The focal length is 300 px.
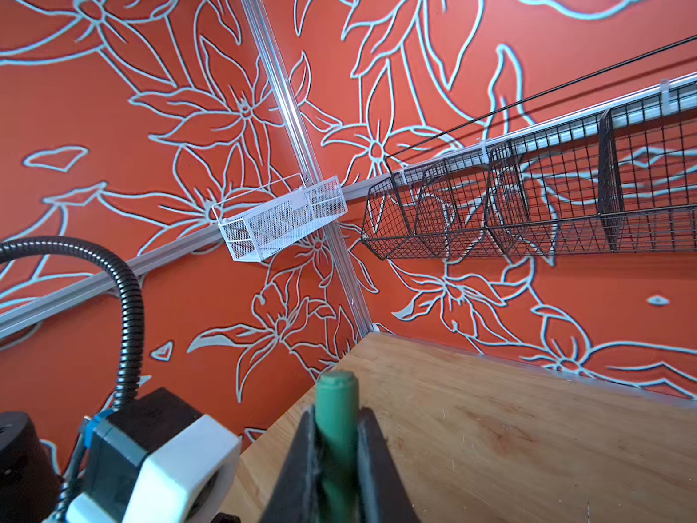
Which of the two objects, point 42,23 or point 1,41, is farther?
point 42,23

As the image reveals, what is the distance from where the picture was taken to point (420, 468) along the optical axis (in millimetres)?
480

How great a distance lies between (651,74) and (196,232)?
72.7 cm

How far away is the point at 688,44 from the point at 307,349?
806mm

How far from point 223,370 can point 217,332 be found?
8.1 centimetres

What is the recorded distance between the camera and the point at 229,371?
2.198 ft

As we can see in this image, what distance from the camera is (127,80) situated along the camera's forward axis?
549mm

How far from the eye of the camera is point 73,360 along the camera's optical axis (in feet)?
1.631

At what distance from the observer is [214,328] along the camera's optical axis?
2.137 feet

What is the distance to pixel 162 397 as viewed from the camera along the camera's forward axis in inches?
4.93

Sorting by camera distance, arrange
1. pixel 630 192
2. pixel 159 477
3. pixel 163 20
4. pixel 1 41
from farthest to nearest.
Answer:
pixel 163 20 → pixel 1 41 → pixel 630 192 → pixel 159 477

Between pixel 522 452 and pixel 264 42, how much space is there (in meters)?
0.938

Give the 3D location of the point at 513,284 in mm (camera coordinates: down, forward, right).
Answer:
(38, 571, 307)

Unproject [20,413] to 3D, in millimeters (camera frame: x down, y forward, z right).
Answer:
(73, 148, -168)

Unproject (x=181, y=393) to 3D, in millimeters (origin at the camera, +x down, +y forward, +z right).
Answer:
(251, 605, -344)

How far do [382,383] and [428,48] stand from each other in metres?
0.621

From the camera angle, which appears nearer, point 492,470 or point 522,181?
point 492,470

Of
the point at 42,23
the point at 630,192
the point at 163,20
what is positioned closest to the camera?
the point at 630,192

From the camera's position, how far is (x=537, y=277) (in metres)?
0.537

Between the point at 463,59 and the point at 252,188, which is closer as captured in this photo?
the point at 463,59

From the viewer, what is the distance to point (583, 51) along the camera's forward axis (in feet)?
1.231

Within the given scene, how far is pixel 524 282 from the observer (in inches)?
21.85

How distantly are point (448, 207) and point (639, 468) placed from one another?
42.4 cm
